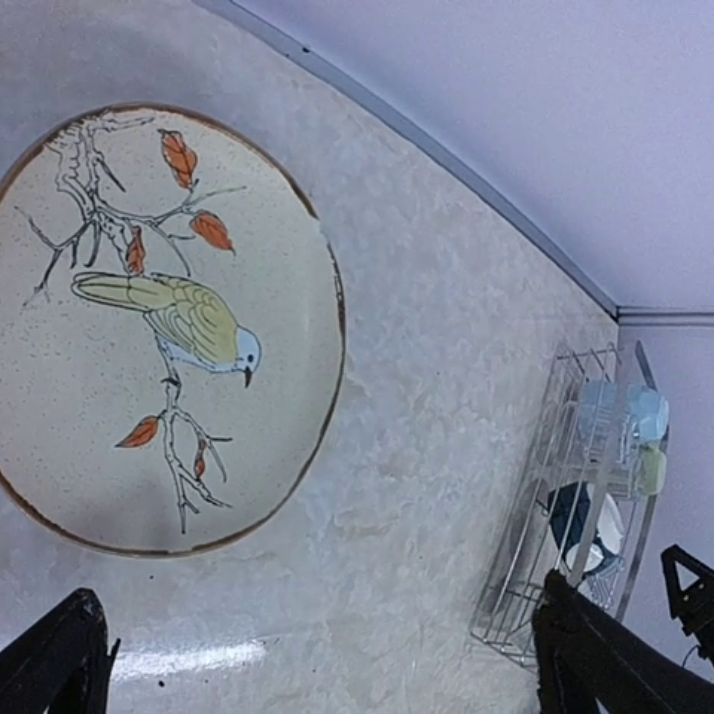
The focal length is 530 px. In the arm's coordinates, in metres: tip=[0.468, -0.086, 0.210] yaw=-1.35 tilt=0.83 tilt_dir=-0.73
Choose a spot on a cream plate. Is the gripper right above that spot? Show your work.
Cream plate: at (148, 333)
Spot straight below the gripper: (94, 485)
Offset right in the image ≈ 0.030 m
Offset up in the image ≈ 0.061 m
Image right, in the arm's axes = (cos(yaw), sin(yaw)) = (cos(-1.35), sin(-1.35)) = (0.219, -0.976)
Image up, in the arm's axes = (-sin(yaw), cos(yaw)) = (0.976, 0.219)
Move = offset right × image right + offset up × image up = 0.030 × (0.219, -0.976) + 0.061 × (0.976, 0.219) = (0.066, -0.016) m
Target = tip + move = (0.468, -0.086) + (0.066, -0.016) = (0.534, -0.102) m
Length of the move = √(0.066² + (-0.016)²) = 0.068 m
Lined up (within 0.02 m)? 0.068 ≥ 0.02, so no
